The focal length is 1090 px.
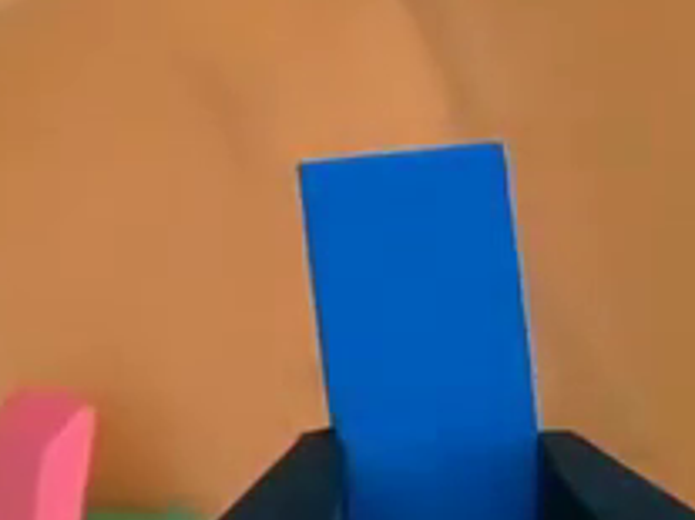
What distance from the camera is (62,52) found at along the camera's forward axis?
18.0cm

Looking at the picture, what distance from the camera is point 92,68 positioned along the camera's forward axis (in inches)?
7.09

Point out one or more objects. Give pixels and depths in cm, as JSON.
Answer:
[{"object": "blue eraser", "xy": [421, 374], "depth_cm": 10.0}]

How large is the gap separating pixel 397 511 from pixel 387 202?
2.8 cm

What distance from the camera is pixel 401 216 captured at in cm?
10.1

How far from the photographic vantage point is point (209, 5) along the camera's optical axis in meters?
0.18

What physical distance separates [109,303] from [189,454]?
0.094 ft

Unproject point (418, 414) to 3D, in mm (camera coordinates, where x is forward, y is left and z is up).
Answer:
(99, -6, -14)

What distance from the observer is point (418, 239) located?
10.0cm

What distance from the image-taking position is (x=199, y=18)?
179 mm

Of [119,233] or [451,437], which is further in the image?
[119,233]

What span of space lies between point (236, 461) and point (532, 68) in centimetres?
8.1

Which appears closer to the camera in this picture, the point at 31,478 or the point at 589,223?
the point at 31,478

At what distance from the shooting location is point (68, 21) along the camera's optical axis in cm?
18.0

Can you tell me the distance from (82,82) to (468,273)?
10.2 centimetres

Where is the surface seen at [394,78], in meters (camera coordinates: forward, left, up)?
(0.178, -0.008, 0.029)

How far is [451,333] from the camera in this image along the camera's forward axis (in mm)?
100

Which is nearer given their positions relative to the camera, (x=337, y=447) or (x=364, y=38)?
(x=337, y=447)
